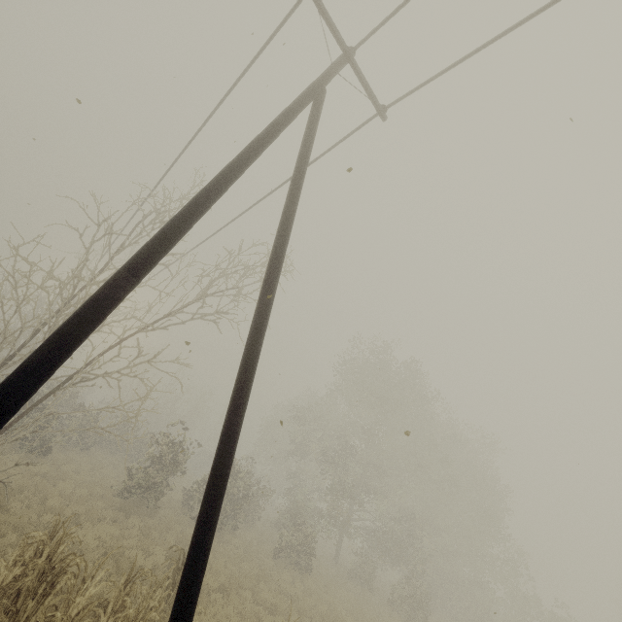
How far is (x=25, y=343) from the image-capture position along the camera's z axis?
8.11m

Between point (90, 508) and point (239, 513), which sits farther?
point (239, 513)

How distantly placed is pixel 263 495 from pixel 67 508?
48.6 ft

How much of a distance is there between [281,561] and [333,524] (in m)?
5.96

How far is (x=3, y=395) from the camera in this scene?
272cm

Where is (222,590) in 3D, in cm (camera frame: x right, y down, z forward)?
(-317, 997, 1110)

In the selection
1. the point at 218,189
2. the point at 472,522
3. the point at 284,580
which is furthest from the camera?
the point at 472,522

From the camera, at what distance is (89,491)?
1392cm

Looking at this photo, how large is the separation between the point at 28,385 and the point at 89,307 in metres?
0.85

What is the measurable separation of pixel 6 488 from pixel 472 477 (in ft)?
102

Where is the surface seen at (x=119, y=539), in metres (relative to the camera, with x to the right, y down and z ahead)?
(-6.82, 8.13, 11.05)

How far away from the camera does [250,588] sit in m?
12.2

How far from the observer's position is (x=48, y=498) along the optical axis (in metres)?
11.1

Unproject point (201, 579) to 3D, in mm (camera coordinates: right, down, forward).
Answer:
(-1270, 3122, 3613)

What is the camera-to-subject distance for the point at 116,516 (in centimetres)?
1263

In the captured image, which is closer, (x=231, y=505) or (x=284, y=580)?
(x=284, y=580)

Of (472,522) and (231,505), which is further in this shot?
(472,522)

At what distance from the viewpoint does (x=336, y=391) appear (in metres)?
30.3

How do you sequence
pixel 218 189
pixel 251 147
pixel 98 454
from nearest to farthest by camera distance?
pixel 218 189 → pixel 251 147 → pixel 98 454

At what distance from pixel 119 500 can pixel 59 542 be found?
33.3ft

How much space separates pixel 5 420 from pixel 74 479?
16316mm

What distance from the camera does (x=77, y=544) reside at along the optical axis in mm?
9156
